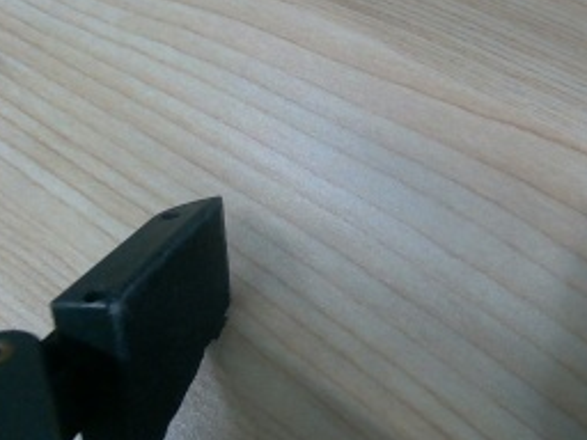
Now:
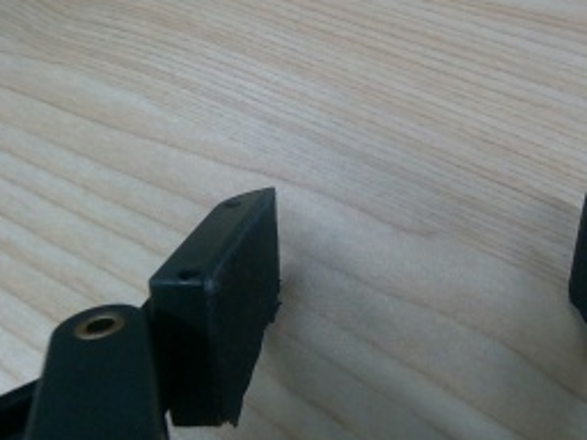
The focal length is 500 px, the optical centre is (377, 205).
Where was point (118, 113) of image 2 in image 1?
[358, 55]
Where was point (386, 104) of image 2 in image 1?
out of view
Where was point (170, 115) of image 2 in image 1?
[411, 61]
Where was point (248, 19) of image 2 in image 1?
out of view
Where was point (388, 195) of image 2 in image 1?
out of view
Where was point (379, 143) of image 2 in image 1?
out of view
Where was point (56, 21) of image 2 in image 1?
out of view
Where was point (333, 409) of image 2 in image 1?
out of view
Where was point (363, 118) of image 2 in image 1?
out of view
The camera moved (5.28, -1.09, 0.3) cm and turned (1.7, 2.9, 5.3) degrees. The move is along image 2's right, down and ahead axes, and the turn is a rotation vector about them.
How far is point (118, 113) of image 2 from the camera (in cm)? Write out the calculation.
Match in image 1: (358, 55)
Lens distortion: small
With the camera's turn undone = (358, 55) rotated by (-1.7, -2.9, -5.3) degrees = (320, 74)
Shift in x = 320 - 118 = 202 px
Pixels from centre = 320 - 377 = -57 px
Depth = (focal length * move right - pixels from centre * move ahead) / shift = (500 * 5.28 - (-57) * 0.3) / 202 = (2640 - (-17.1)) / 202 = 2657.1 / 202 = 13.2 cm
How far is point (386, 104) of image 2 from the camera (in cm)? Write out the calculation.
Match in image 1: out of view, so can't triangulate
Depth ~ 13.0 cm
